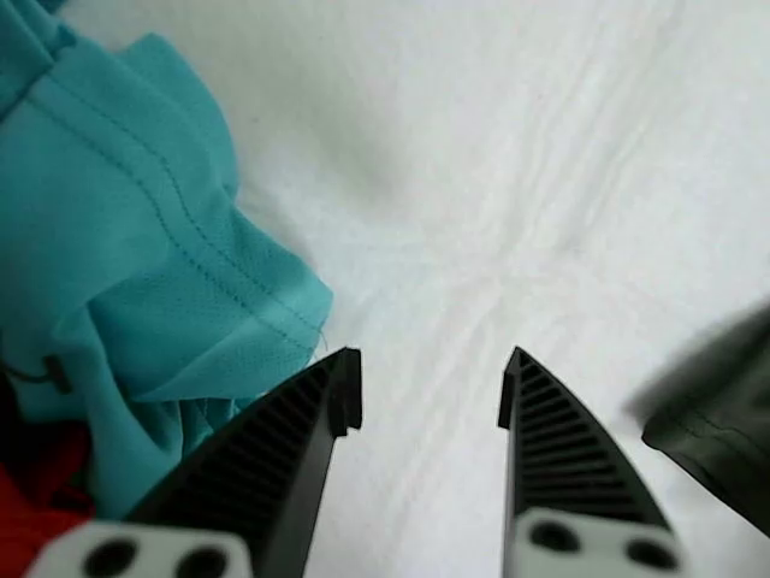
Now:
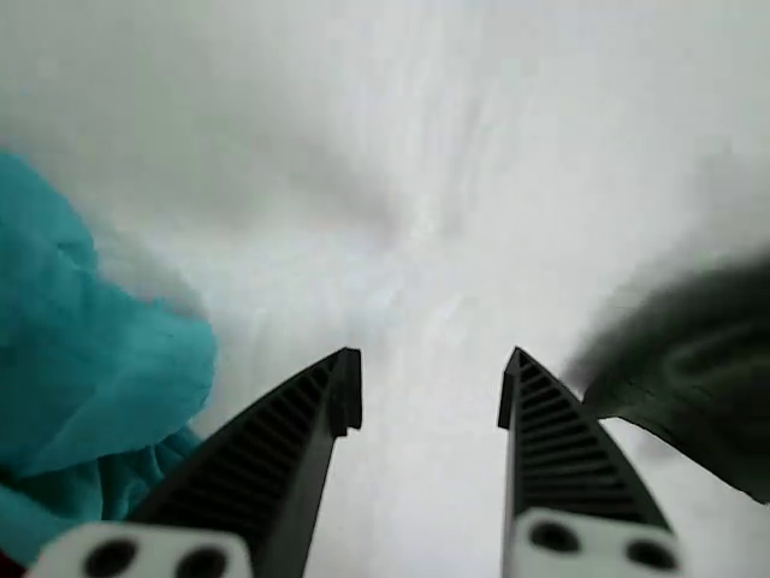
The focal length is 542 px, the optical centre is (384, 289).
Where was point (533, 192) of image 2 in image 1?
[649, 229]
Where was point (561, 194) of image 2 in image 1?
[672, 236]
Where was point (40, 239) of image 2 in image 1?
[222, 173]
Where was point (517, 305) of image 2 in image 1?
[605, 330]
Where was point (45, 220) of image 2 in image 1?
[227, 158]
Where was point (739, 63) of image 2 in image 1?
out of view
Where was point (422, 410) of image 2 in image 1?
[489, 414]
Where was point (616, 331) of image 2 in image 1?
[684, 373]
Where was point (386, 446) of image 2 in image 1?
[444, 444]
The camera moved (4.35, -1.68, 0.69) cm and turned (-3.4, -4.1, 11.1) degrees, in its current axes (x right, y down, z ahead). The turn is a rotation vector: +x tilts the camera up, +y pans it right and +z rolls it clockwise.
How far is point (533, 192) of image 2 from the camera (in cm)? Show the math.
Same point in image 1: (649, 229)
Lens distortion: small
Corrected for the turn = (649, 229) rotated by (3.4, 4.1, -11.1) degrees = (681, 137)
Parallax in x = 681 - 533 = 148 px
Pixels from centre = 681 - 384 = 297 px
Depth = (focal length × move right - pixels from centre × move ahead) / parallax = (542 × 4.35 - 297 × 0.69) / 148 = (2357.7 - 204.93) / 148 = 2152.77 / 148 = 14.5 cm
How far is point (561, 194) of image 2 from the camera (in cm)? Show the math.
Same point in image 1: (672, 236)
Lens distortion: small
Corrected for the turn = (672, 236) rotated by (3.4, 4.1, -11.1) degrees = (707, 139)
Parallax in x = 707 - 561 = 146 px
Pixels from centre = 707 - 384 = 323 px
Depth = (focal length × move right - pixels from centre × move ahead) / parallax = (542 × 4.35 - 323 × 0.69) / 146 = (2357.7 - 222.87) / 146 = 2134.83 / 146 = 14.6 cm
